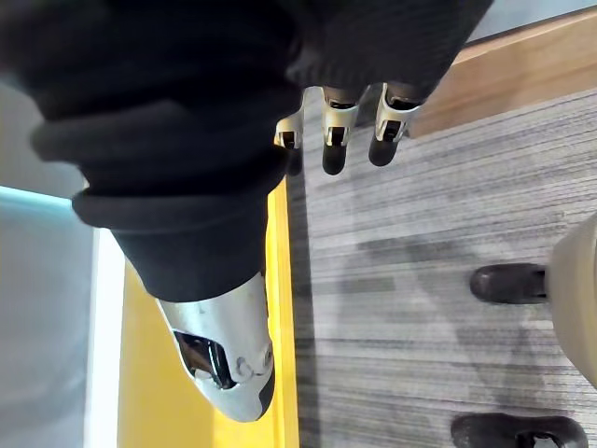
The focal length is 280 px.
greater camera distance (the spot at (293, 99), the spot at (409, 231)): The spot at (409, 231).
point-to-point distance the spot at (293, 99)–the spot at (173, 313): 6 centimeters.
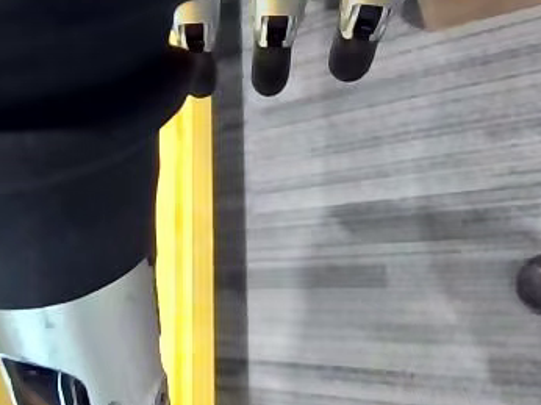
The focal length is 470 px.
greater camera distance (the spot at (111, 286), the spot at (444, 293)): The spot at (444, 293).
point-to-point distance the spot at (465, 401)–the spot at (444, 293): 12 centimeters.
